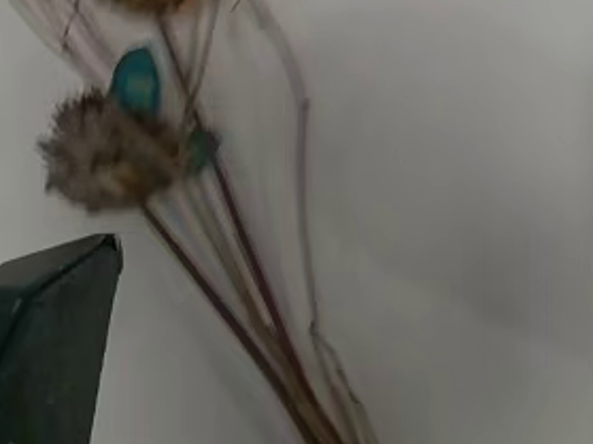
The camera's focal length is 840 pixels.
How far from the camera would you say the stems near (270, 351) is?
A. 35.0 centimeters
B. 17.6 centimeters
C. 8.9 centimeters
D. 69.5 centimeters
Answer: B.
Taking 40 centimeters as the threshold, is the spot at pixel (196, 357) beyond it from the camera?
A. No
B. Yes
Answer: A.
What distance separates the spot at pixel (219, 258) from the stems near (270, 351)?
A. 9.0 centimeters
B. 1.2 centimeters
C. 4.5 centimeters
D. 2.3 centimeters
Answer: D.
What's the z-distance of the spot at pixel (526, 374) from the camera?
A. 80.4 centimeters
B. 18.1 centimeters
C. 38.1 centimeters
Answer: B.
